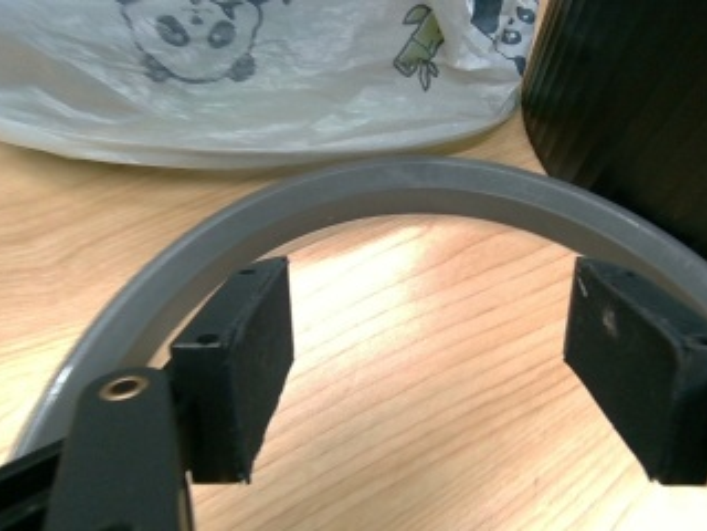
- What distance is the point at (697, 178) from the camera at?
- The point at (697, 178) lies at roughly 0.158 metres from the camera.
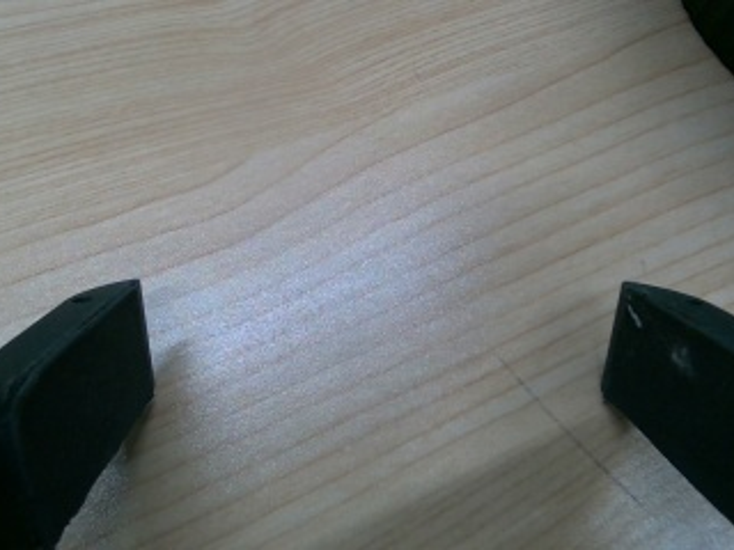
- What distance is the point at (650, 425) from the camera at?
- The point at (650, 425) lies at roughly 0.081 metres from the camera.
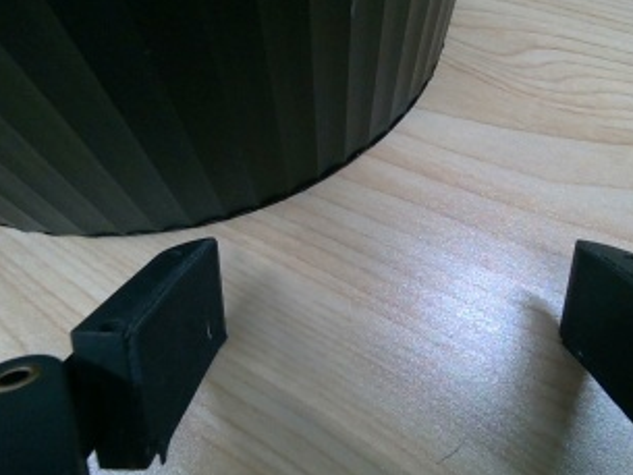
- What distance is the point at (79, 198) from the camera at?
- The point at (79, 198) lies at roughly 0.098 metres from the camera.
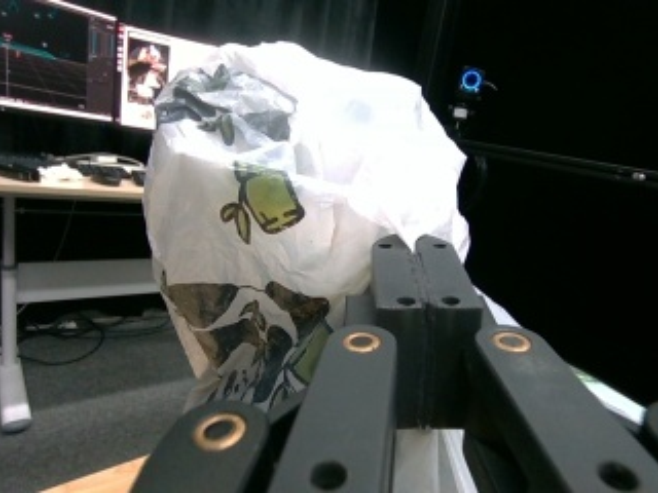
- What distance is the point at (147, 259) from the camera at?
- The point at (147, 259) lies at roughly 1.806 metres from the camera.
